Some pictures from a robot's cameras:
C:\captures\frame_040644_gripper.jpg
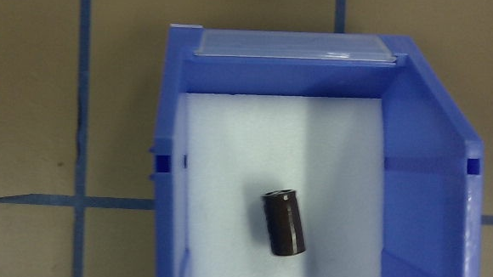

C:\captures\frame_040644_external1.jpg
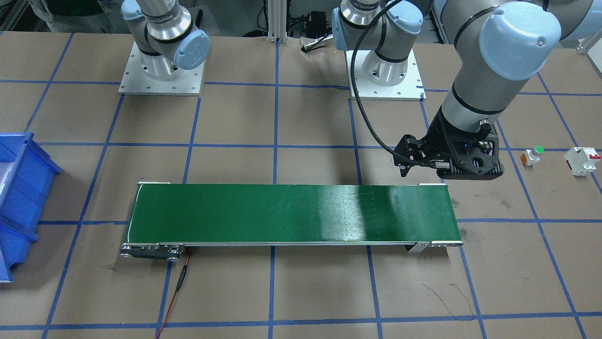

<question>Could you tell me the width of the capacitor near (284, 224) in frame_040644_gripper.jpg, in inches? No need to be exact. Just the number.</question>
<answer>1</answer>
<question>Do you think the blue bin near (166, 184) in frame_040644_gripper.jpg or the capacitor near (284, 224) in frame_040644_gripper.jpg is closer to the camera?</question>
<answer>blue bin</answer>
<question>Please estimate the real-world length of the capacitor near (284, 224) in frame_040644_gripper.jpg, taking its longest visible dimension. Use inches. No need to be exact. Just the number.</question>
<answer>2</answer>
